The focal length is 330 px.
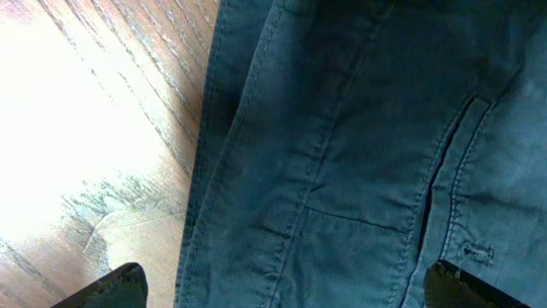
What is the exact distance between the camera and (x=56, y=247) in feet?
0.481

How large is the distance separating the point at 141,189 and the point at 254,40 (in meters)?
0.082

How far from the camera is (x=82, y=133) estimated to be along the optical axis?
0.444ft

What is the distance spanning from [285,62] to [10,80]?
0.106 m

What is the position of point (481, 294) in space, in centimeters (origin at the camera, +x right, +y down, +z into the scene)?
(4.7, 3.1, 7.0)

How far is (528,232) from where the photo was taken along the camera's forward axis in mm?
195

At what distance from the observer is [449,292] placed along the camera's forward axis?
78 mm

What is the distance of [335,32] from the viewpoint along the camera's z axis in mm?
147

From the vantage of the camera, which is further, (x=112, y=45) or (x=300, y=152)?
(x=300, y=152)

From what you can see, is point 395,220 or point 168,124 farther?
point 395,220

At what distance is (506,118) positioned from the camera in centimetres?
17.3

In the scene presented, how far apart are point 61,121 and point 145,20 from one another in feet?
0.170

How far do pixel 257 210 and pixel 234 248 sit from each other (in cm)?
2.3

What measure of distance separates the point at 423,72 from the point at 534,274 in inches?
6.28

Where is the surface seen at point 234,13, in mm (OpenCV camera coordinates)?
(-16, -56, 135)

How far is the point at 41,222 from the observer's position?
0.142m

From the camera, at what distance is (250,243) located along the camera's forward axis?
166mm

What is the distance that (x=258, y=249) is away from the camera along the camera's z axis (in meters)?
0.167

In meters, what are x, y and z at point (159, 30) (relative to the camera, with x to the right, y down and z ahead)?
(-0.044, -0.048, 0.130)

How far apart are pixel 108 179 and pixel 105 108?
0.030 metres
